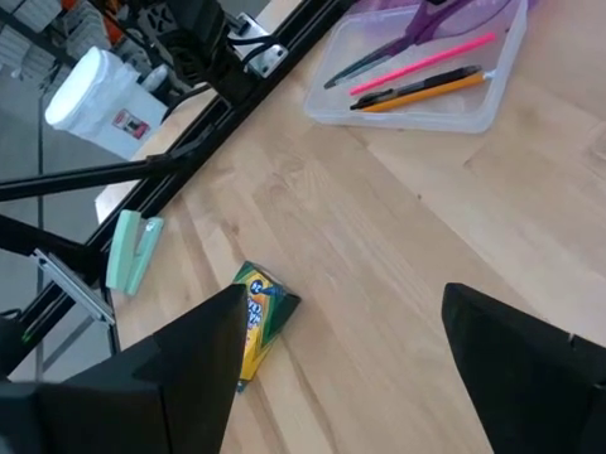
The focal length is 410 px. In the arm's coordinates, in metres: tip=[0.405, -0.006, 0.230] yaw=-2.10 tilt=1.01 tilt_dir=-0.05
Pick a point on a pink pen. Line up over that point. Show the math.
Pink pen: at (422, 66)
Going straight down, the gripper lands at: (523, 388)
Error right in the image: about -0.024 m
Error up in the image: about 0.323 m
Image right, in the arm's axes = (cos(yaw), sin(yaw)) = (cos(-2.10), sin(-2.10)) = (-0.505, -0.863)
Image up, in the arm's axes = (-sin(yaw), cos(yaw)) = (0.863, -0.505)
Move = error right * image right + error up * image up = -0.024 * (-0.505, -0.863) + 0.323 * (0.863, -0.505) = (0.291, -0.142) m
Goal = tip + move = (0.405, -0.006) + (0.291, -0.142) = (0.696, -0.148) m
Distance to move = sqrt(0.291^2 + (-0.142)^2) = 0.324 m
Lined up before moving (within 0.02 m)? 0.324 >= 0.02, so no
